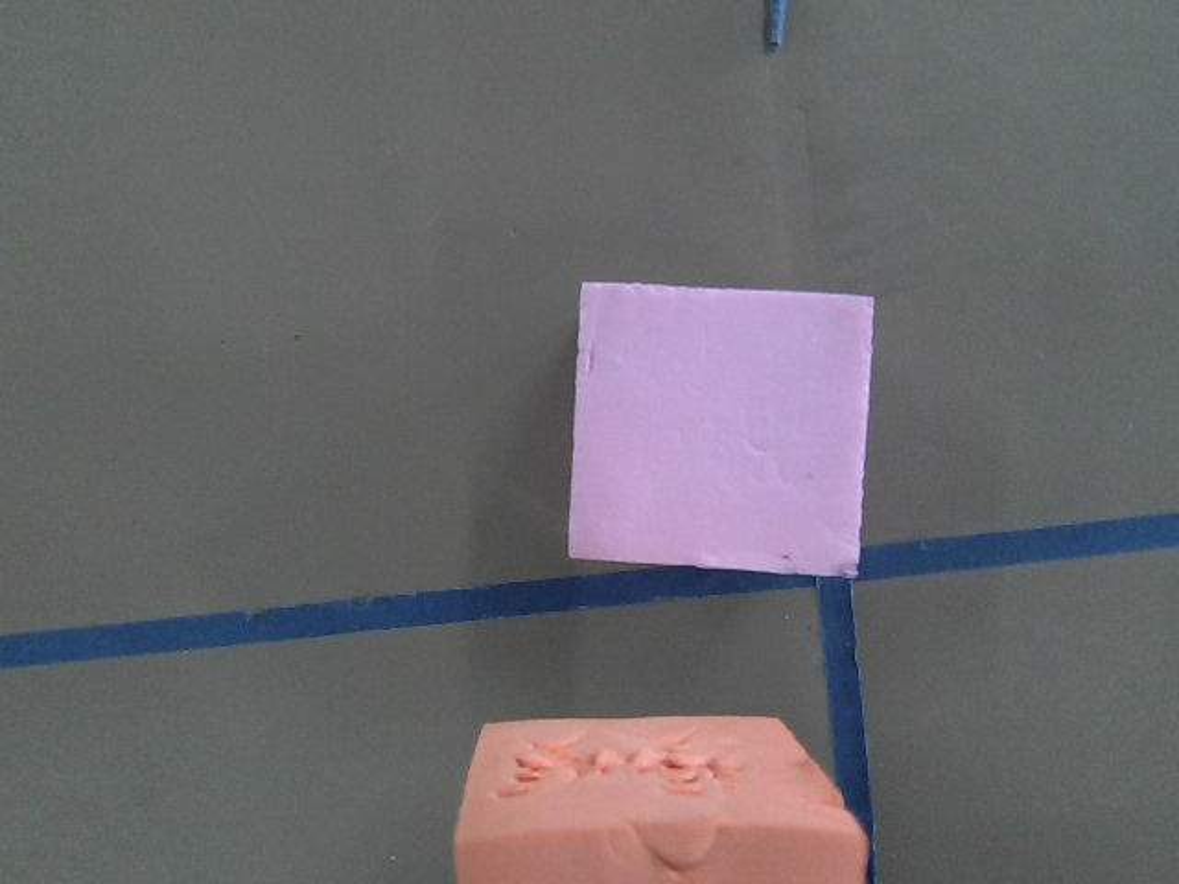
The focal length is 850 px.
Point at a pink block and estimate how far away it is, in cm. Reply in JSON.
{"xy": [723, 415], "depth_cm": 18.0}
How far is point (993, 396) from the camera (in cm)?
23.7
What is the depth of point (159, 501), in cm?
24.2
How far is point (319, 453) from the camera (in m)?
0.240
